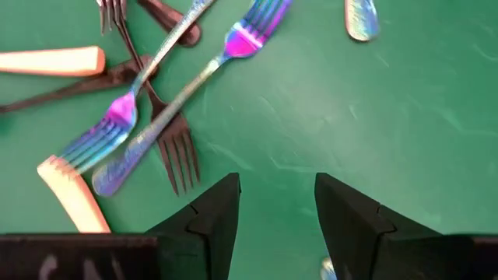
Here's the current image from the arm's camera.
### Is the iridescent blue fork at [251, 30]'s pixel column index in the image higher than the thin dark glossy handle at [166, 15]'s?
yes

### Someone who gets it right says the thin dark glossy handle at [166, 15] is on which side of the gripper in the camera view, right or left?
left

